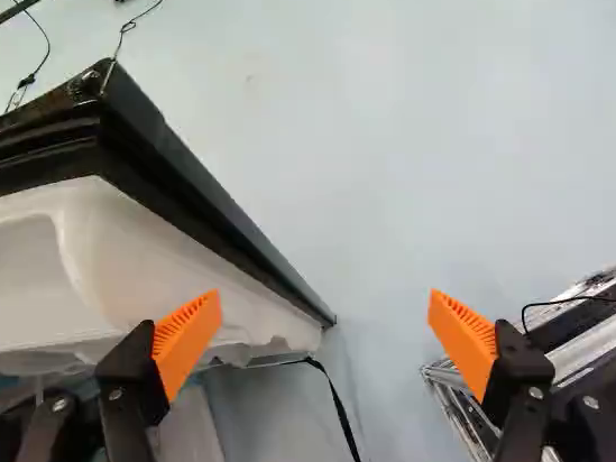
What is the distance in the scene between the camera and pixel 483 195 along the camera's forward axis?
2.983 feet

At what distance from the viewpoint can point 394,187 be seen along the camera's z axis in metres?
1.000

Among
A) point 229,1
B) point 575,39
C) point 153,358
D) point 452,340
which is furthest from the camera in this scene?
point 229,1

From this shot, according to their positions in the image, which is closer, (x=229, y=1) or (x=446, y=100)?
(x=446, y=100)

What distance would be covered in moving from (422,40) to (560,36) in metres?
0.633

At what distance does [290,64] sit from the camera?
147.6 centimetres

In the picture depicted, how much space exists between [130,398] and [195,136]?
1.461 meters

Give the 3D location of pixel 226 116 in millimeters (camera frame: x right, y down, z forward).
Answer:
(-409, -579, 1393)

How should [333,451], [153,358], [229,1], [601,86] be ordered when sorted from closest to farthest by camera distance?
[153,358] → [333,451] → [601,86] → [229,1]

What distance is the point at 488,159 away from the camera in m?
0.968

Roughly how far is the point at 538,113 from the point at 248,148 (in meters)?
1.221

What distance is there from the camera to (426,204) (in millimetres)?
940

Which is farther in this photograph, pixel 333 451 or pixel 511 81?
pixel 511 81

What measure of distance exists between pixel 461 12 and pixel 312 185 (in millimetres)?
1308

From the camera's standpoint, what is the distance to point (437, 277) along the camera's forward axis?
82.2cm

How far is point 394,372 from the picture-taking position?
0.730m

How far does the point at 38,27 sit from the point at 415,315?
3862 mm

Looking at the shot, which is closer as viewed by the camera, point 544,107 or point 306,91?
point 544,107

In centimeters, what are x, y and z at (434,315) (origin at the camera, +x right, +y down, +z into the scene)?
(8.4, 5.6, 17.1)

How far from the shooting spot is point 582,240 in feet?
2.530

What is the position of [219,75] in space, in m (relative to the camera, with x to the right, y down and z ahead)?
(-0.496, -0.878, 1.563)

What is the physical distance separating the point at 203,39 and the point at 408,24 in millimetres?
1267

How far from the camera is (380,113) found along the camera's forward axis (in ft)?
3.877
